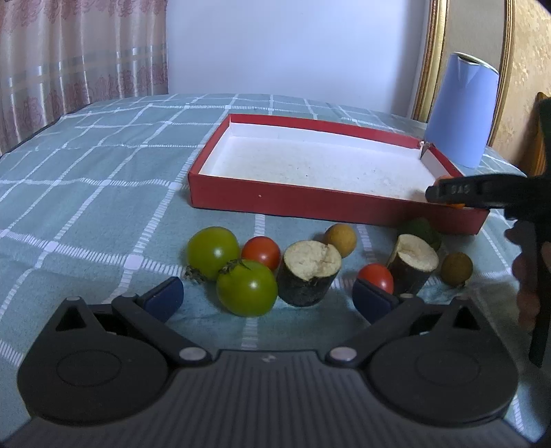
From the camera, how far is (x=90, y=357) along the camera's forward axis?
4.8 centimetres

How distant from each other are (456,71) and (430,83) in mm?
527

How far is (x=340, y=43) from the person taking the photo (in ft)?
2.83

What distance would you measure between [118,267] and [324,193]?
0.550 ft

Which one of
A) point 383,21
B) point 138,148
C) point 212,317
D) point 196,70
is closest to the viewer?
point 212,317

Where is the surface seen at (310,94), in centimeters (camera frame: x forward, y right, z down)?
(104.1, 18.6, -54.5)

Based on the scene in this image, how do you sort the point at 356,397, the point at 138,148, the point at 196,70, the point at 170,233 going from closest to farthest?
1. the point at 356,397
2. the point at 170,233
3. the point at 138,148
4. the point at 196,70

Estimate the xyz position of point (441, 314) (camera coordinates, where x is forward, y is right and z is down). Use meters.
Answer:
(0.075, 0.064, 0.036)

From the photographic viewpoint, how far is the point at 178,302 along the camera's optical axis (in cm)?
12.6

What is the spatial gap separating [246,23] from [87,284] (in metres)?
1.20

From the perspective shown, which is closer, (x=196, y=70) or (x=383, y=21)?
(x=383, y=21)

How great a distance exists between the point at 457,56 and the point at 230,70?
3.274 feet

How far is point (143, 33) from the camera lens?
0.92 meters

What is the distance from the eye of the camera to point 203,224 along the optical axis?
207 millimetres

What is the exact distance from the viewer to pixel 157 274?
0.16 m

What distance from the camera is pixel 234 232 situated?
20.3 centimetres

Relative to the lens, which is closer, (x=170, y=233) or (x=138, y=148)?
(x=170, y=233)

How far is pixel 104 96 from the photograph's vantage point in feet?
2.76

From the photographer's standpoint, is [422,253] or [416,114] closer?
[422,253]

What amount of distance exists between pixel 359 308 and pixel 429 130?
51.0cm

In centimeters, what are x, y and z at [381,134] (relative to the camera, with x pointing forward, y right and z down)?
(35.1, 17.2, -12.6)

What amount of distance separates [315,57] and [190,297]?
1103 millimetres

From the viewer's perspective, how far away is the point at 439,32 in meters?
0.61
